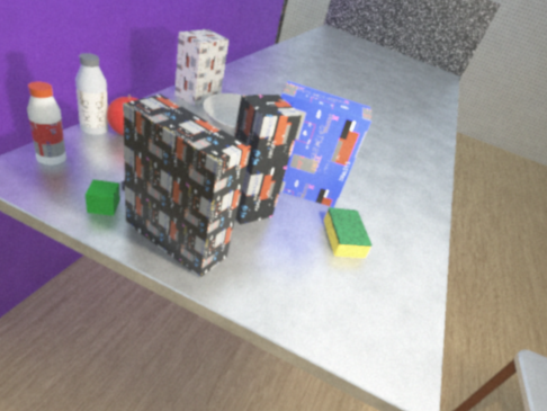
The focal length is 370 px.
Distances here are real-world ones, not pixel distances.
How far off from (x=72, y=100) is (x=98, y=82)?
1.551 ft

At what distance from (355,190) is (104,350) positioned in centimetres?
94.2

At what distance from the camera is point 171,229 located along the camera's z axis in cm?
53.9

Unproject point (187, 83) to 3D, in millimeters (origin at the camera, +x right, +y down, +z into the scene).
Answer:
(-209, -299, 935)

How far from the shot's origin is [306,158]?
0.70m

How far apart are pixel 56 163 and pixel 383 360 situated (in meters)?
0.62

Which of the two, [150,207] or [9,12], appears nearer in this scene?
[150,207]

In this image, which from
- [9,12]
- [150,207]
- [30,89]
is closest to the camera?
[150,207]

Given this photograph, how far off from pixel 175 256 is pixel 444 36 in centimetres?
187.3

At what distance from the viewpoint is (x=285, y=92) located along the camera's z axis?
25.00 inches

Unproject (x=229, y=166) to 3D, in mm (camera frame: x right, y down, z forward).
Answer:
(-52, -47, 450)

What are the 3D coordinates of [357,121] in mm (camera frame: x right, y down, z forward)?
(146, -146, 636)

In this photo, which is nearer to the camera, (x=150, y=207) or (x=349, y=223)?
(x=150, y=207)

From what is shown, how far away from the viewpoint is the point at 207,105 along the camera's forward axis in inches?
35.10

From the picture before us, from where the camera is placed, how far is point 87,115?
2.429 ft

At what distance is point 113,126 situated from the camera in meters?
0.75

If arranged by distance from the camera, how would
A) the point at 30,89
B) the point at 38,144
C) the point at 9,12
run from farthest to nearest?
the point at 9,12
the point at 38,144
the point at 30,89

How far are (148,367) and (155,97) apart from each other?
97.4 centimetres

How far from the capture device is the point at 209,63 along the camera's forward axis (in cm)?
91.8

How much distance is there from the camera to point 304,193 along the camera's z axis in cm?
74.7

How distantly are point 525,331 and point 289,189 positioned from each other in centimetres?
156.6

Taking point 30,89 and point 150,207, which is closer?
point 150,207

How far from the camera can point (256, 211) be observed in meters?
0.65
